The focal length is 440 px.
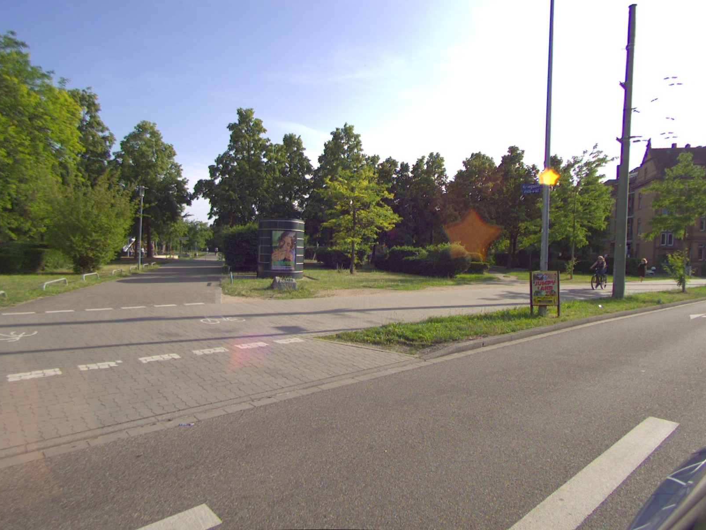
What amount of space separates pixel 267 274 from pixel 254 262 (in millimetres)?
5817

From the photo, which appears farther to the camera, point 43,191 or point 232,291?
point 43,191

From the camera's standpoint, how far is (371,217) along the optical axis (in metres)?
27.5

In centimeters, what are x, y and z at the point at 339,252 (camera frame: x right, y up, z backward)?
(-107, 97, -3454)

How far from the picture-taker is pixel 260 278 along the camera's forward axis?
59.8 ft

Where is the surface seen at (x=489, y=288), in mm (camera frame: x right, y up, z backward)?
(5766, -954, -18998)

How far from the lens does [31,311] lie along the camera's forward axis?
8226 mm

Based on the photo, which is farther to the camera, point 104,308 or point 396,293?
point 396,293

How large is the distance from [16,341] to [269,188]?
35.5m

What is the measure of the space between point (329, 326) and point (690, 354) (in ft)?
19.8

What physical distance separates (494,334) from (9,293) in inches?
457

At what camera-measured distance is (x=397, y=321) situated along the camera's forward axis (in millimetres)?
9087

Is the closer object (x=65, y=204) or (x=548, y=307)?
(x=548, y=307)

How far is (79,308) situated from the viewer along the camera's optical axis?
8.84m

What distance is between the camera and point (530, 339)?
8.52 m

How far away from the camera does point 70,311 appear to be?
8.36 meters

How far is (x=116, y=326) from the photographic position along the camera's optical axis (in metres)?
7.26

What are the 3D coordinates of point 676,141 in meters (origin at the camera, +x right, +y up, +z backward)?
(46.60, 17.24, -65.75)

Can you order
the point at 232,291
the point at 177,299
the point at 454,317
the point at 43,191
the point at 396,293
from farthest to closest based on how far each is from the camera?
the point at 43,191, the point at 396,293, the point at 232,291, the point at 177,299, the point at 454,317

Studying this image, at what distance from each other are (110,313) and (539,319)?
934cm

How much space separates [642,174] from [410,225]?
46.2 m

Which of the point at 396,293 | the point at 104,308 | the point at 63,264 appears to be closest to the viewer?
the point at 104,308

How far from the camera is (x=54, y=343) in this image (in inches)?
236
